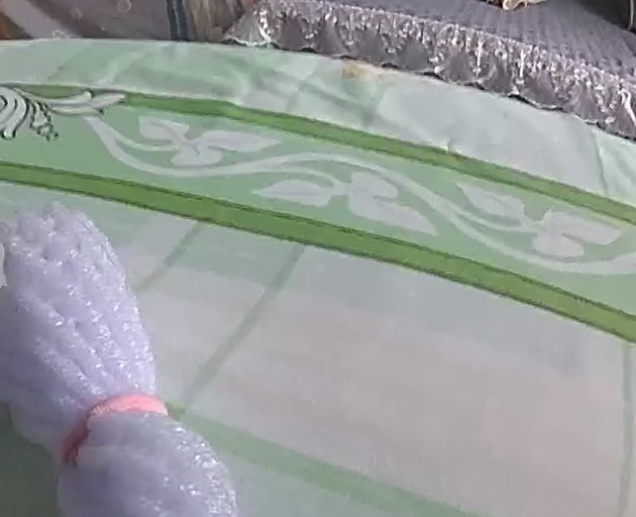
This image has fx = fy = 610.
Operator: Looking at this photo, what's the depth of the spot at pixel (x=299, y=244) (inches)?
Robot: 9.3 inches
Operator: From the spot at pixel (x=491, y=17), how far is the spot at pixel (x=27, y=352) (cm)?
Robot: 124.5 centimeters
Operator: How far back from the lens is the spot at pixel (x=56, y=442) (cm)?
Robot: 12.1 centimeters
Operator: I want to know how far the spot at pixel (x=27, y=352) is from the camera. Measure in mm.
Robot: 134 millimeters
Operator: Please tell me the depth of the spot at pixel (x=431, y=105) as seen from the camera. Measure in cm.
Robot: 34.8 centimeters
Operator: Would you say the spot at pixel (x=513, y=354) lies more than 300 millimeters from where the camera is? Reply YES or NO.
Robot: NO
